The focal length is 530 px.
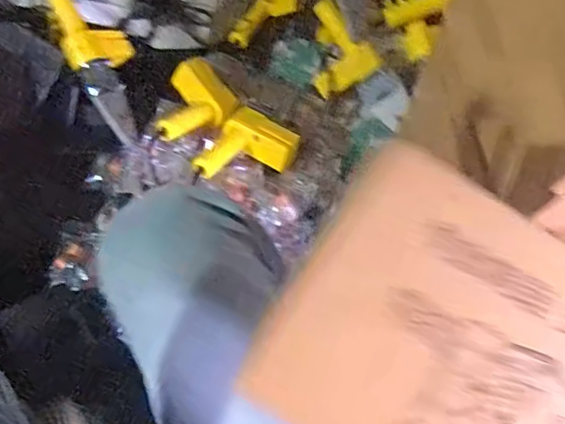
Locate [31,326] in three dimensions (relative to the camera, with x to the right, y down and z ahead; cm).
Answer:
(-35.3, 16.1, 72.9)

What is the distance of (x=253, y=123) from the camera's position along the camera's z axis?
2.673 ft

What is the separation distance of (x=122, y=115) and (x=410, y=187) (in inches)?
27.78

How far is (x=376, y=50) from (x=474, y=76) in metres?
0.432

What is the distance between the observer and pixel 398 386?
22.3 cm

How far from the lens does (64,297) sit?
2.468 ft

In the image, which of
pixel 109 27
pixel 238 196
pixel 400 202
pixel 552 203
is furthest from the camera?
pixel 109 27

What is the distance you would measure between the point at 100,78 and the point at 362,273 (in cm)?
71.8

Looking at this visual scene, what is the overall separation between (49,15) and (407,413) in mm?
845

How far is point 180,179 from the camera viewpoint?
2.572 feet

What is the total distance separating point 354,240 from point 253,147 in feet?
1.985

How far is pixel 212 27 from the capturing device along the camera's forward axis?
913 mm

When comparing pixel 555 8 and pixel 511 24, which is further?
pixel 511 24

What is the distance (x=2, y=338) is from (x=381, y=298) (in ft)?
2.150

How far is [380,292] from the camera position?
215mm

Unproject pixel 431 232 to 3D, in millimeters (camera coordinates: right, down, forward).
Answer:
(59, 8, 211)

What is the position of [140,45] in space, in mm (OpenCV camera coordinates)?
(-242, -283, 886)

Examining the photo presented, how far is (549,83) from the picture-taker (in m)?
0.395

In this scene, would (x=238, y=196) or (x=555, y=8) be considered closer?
(x=555, y=8)

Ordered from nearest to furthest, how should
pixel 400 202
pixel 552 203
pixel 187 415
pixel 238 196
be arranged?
pixel 400 202 < pixel 187 415 < pixel 552 203 < pixel 238 196

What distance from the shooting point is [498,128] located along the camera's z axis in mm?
469

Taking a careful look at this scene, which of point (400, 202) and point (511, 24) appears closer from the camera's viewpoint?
point (400, 202)

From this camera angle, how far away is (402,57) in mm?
932
